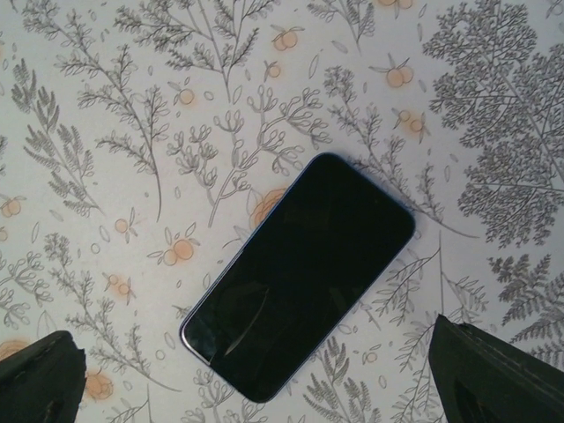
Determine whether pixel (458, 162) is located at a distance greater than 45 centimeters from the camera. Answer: No
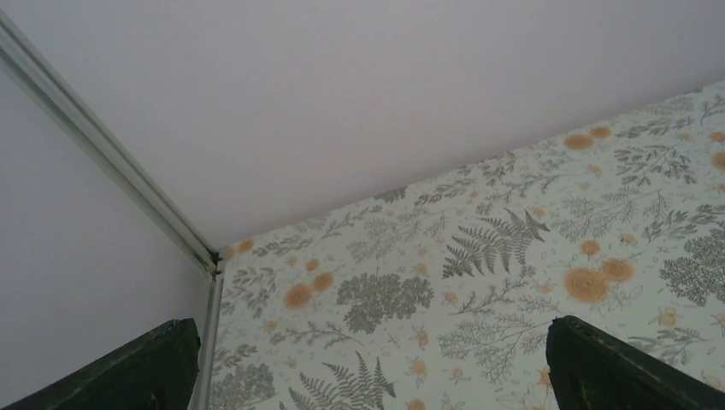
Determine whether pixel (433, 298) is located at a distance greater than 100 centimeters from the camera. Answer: No
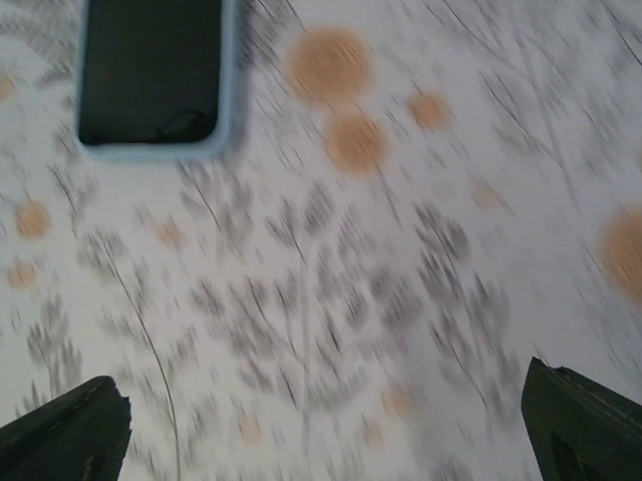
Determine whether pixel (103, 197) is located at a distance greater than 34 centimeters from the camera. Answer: No
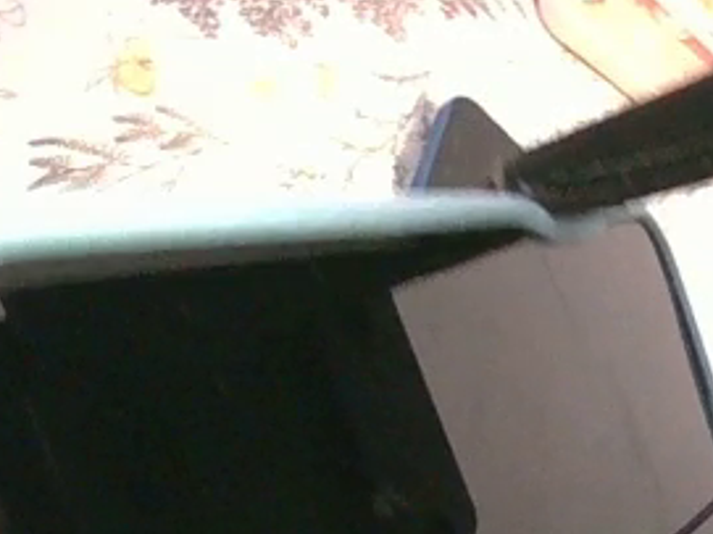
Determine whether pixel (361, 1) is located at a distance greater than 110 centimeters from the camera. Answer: No
